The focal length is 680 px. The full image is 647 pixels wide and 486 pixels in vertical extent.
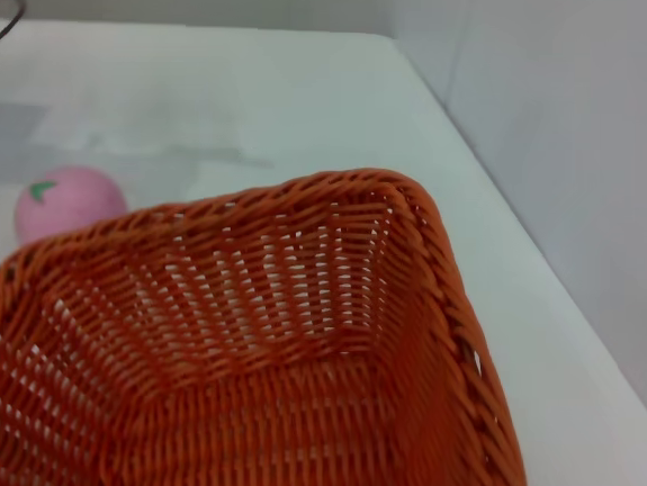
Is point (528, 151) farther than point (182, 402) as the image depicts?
Yes

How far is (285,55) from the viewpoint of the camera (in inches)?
30.95

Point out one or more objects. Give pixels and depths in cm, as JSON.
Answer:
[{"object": "peach", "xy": [69, 203], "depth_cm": 41.1}]

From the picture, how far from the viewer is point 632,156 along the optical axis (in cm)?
39.9

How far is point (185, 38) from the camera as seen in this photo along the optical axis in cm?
79.3

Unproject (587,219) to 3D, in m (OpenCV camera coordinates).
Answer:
(0.175, -0.015, 0.450)

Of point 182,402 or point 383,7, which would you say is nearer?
point 182,402

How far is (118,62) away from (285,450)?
0.521 meters

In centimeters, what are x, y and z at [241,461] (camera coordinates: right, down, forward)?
(-4.1, 11.1, 34.7)

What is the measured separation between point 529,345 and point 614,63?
0.598ft

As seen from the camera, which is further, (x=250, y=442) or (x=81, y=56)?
(x=81, y=56)

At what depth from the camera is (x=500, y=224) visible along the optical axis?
54.9 cm

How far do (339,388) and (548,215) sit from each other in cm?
21.8

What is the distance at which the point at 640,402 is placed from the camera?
0.400 meters

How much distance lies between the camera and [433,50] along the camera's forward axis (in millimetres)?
720

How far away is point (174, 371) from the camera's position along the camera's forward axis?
0.380 meters

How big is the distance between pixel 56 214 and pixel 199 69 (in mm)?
375

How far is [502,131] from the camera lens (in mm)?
567
